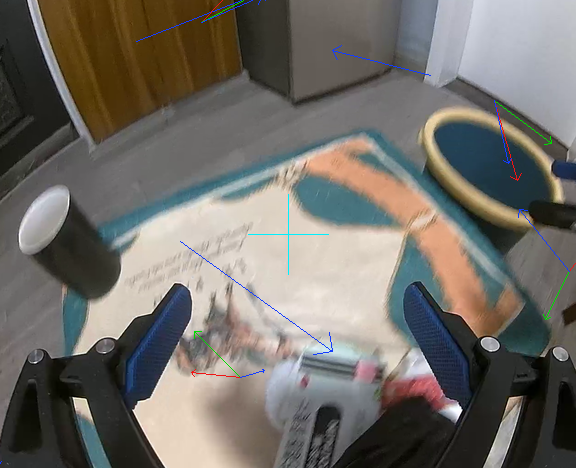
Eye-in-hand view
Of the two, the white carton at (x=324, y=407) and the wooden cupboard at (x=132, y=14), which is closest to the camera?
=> white carton
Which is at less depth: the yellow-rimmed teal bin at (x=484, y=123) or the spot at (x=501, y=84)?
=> yellow-rimmed teal bin at (x=484, y=123)
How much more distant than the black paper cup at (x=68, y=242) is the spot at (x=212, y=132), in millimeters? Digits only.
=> 616
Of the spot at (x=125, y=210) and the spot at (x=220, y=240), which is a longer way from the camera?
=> spot at (x=125, y=210)
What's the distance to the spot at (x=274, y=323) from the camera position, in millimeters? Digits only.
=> 257
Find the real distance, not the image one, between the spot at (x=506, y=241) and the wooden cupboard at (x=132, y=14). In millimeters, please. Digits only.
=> 1002
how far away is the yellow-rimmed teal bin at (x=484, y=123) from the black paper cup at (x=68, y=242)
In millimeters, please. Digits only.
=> 632
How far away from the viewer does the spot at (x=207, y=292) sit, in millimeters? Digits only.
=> 279
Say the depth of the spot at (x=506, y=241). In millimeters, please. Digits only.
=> 312
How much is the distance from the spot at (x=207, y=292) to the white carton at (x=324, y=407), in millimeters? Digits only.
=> 162
